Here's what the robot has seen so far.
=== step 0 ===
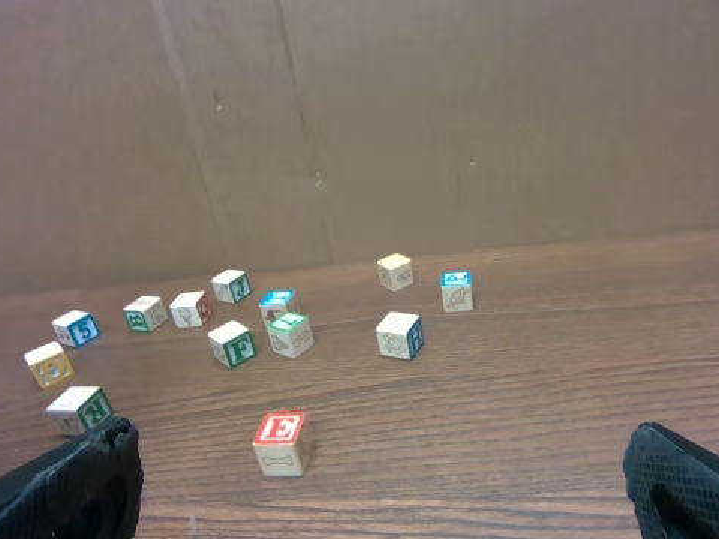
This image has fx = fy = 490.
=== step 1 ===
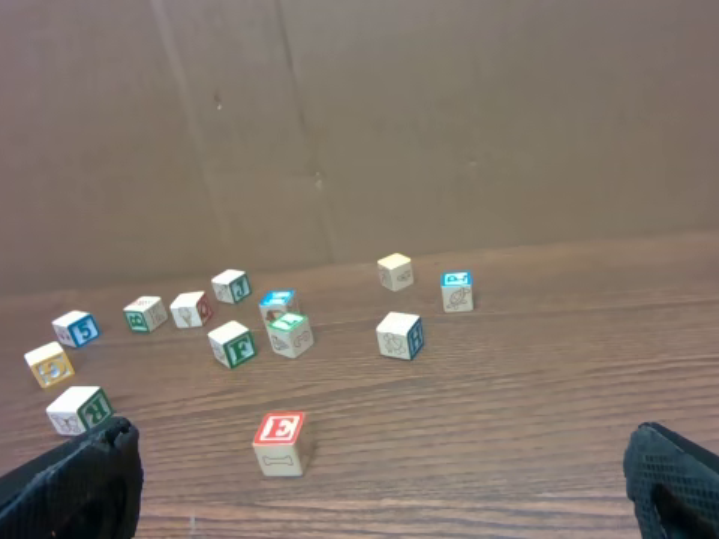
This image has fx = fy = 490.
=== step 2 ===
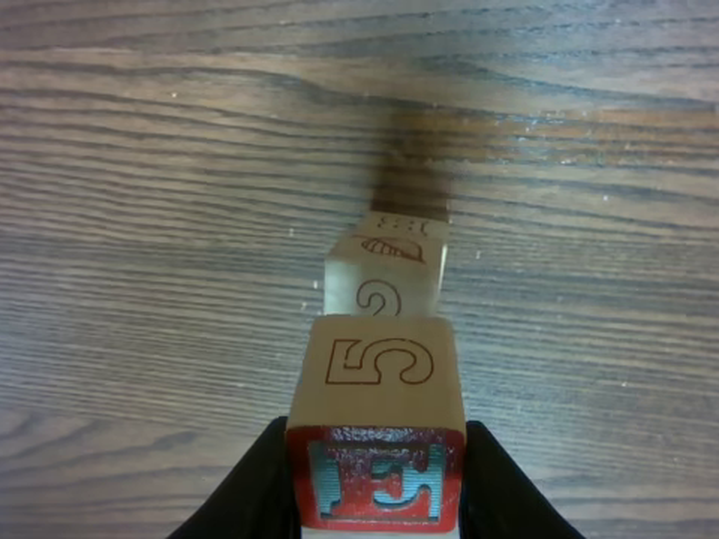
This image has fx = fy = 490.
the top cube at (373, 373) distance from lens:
8.8 cm
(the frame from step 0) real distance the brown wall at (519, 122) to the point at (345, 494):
42.8 cm
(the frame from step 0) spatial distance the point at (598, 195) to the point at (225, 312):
46.1 cm
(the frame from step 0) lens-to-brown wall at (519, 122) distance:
53.7 cm
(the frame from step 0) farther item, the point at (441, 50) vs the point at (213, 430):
the point at (441, 50)
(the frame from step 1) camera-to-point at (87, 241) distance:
71.2 cm
